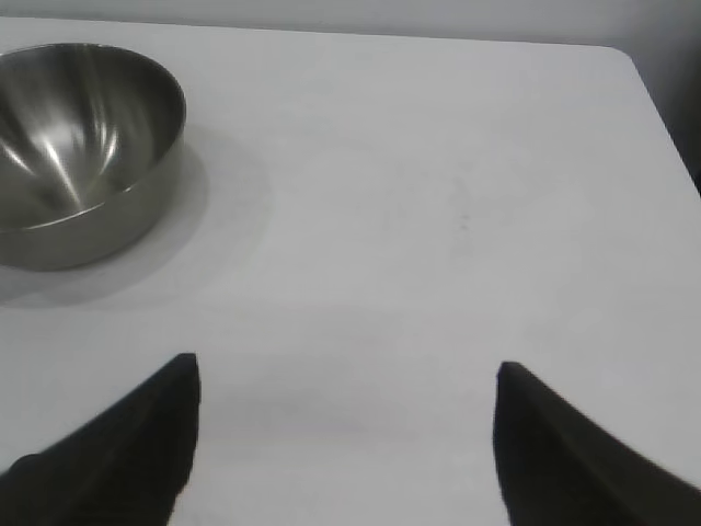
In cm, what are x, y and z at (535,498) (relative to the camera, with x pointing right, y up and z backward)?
(3.2, -4.4, -10.1)

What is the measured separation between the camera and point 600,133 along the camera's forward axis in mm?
541

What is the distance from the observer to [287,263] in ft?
1.433

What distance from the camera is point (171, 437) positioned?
0.103 m

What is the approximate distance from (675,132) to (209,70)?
59.6 cm

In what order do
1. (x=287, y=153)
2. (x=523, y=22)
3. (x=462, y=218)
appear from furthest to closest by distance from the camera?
(x=523, y=22) → (x=287, y=153) → (x=462, y=218)

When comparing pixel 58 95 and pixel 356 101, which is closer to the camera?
pixel 58 95

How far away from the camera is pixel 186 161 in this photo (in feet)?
1.705

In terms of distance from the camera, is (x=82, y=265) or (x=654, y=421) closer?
(x=654, y=421)

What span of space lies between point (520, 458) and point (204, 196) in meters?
0.423

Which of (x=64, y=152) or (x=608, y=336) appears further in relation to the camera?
(x=64, y=152)

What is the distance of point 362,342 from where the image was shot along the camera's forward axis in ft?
1.277

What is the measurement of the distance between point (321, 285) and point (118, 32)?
464 millimetres

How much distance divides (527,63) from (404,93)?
5.89 inches

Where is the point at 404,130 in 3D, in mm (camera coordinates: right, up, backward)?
(49, 117, -548)

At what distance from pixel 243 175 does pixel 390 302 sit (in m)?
0.190

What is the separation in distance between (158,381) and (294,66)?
57.2cm

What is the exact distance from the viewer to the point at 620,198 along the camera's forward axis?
0.482 meters

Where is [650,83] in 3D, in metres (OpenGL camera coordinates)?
(0.373, 0.210, -0.714)

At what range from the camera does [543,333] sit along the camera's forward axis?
0.393 m

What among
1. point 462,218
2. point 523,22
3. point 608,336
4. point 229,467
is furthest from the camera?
point 523,22

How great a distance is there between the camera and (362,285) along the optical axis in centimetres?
42.2

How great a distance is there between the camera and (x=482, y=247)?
17.60 inches
